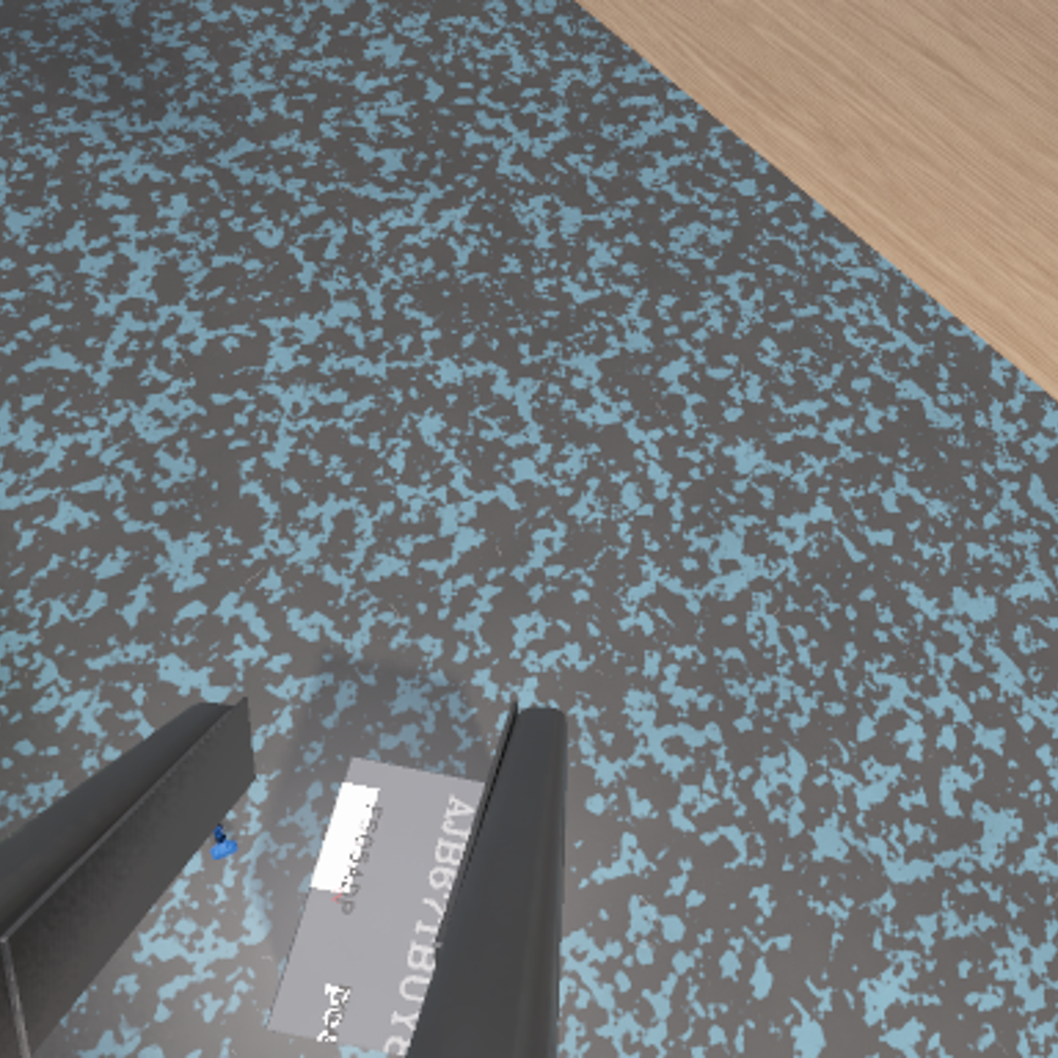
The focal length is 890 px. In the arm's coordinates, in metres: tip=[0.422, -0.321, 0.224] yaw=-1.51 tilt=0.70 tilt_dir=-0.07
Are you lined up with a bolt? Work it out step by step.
Bolt: pixel (224, 844)
Spot straight below the gripper: (476, 880)
Gap right in the image ≈ -0.103 m
Gap up in the image ≈ 0.015 m
Image right, in the arm's axes = (cos(yaw), sin(yaw)) = (cos(-1.51), sin(-1.51)) = (0.061, -0.998)
Image up, in the arm's axes = (-sin(yaw), cos(yaw)) = (0.998, 0.061)
Move = gap right × image right + gap up × image up = -0.103 × (0.061, -0.998) + 0.015 × (0.998, 0.061) = (0.009, 0.104) m
Target = tip + move = (0.422, -0.321) + (0.009, 0.104) = (0.431, -0.217) m
Length of the move = √(0.009² + 0.104²) = 0.104 m
Lined up (within 0.02 m)? 0.104 ≥ 0.02, so no
